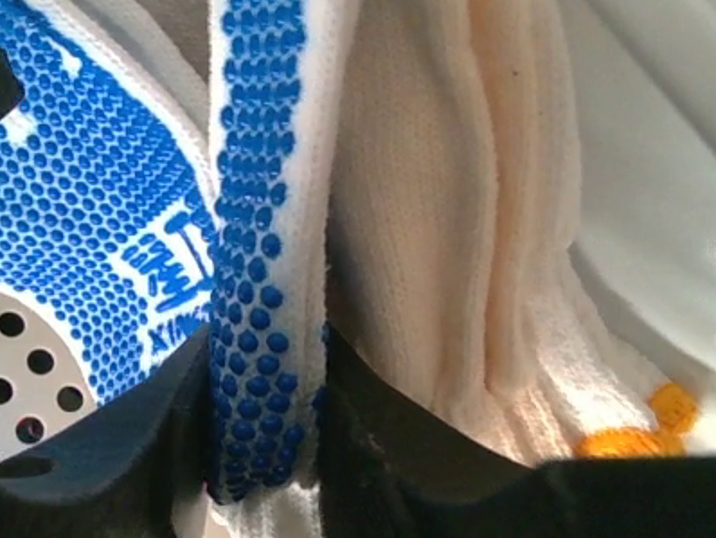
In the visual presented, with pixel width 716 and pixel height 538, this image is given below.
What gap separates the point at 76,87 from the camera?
14.1 centimetres

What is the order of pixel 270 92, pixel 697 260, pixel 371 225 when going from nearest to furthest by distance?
pixel 270 92 < pixel 371 225 < pixel 697 260

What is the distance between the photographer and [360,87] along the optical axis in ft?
0.368

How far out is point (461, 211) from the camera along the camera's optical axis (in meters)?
0.123

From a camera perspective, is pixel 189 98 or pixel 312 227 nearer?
pixel 312 227

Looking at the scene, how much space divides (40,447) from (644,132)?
4.49 inches

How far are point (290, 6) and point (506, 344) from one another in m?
0.077

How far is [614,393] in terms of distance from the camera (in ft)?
0.491

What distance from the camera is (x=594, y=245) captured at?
14.6 cm

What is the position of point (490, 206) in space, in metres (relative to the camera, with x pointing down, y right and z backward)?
(-0.011, 0.022, -0.123)

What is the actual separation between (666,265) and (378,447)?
0.087 metres

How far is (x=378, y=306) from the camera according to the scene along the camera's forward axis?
0.125 meters

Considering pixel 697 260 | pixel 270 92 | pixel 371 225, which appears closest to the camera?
pixel 270 92

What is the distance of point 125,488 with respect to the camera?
0.209 feet

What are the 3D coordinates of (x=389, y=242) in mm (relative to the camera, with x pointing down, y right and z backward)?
(-5, 5, -121)

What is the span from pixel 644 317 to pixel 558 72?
57 millimetres

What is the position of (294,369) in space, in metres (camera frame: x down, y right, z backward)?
(0.015, -0.010, -0.109)

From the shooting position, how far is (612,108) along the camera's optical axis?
0.133 metres

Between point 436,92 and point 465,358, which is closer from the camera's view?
point 436,92

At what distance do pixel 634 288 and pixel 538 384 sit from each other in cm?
2.7

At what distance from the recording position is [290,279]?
0.339 ft

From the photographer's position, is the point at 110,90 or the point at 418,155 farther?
the point at 110,90

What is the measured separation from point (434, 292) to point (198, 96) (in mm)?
59
